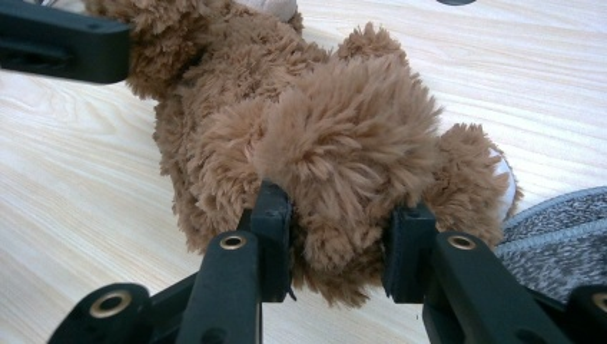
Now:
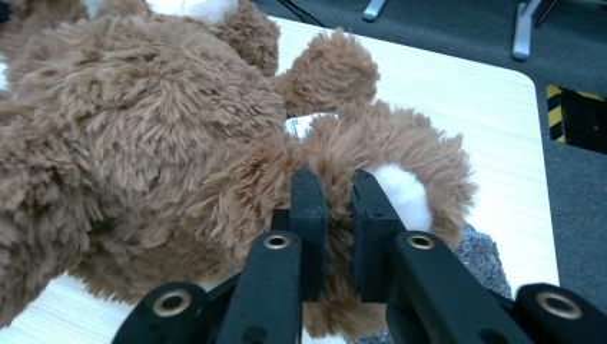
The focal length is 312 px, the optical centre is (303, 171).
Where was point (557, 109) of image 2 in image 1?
out of view
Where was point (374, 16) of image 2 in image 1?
out of view
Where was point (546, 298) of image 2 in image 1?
on the gripper
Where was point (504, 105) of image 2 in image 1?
out of view
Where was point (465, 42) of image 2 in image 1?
out of view
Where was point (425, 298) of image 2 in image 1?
on the gripper
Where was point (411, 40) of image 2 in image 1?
out of view
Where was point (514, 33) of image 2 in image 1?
out of view
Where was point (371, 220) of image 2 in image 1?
on the gripper
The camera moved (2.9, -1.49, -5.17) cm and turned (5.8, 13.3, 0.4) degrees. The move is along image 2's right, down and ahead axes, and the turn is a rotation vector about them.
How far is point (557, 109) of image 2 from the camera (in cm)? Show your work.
Same point in image 1: out of view, so can't triangulate
Estimated depth ≈ 129.2 cm
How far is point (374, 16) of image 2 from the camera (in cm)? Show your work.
Same point in image 1: out of view, so can't triangulate
Estimated depth ≈ 161.0 cm
